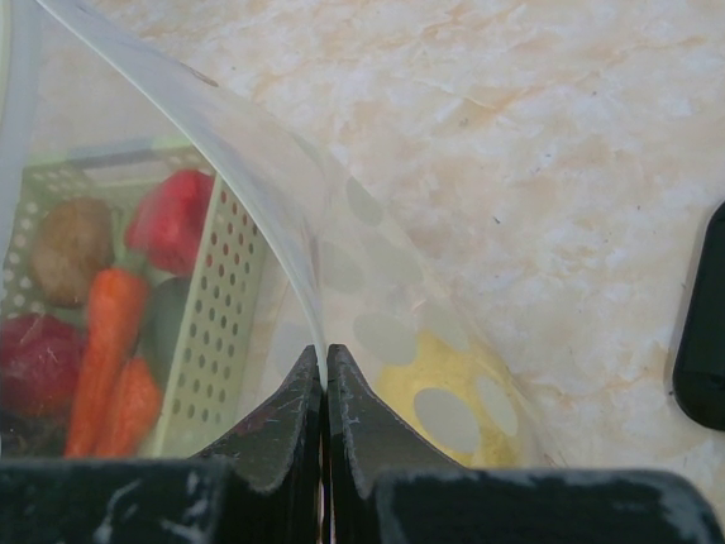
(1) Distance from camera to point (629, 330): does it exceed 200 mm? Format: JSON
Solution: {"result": true}
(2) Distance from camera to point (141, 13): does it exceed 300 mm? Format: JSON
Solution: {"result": true}
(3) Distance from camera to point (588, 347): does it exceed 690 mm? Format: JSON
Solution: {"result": false}
